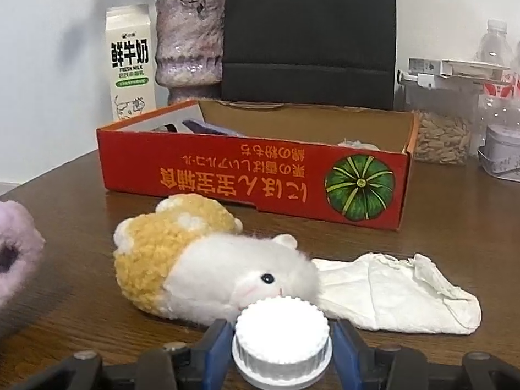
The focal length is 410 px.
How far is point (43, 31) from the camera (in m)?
0.739
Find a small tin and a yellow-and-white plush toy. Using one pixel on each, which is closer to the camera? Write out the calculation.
Small tin: pixel (512, 155), depth ≈ 48.2 cm
Yellow-and-white plush toy: pixel (185, 264), depth ≈ 20.7 cm
Depths: 20.7 < 48.2
Closer: yellow-and-white plush toy
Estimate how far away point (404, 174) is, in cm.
32.0
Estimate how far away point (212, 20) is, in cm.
55.0
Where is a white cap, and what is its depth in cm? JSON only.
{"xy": [282, 349], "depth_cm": 13.4}
